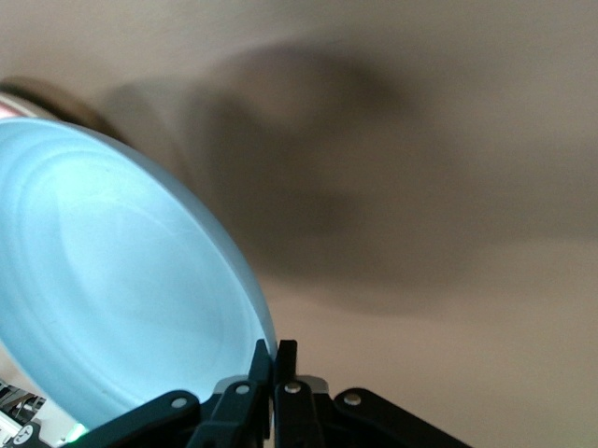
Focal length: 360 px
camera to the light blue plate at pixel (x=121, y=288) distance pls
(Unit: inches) 7.8
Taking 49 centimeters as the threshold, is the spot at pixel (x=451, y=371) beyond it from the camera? No
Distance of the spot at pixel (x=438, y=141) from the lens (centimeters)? 18.6
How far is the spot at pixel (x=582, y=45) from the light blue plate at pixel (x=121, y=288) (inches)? 9.5
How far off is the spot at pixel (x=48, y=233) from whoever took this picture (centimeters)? 19.2
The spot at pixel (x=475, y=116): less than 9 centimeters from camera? No
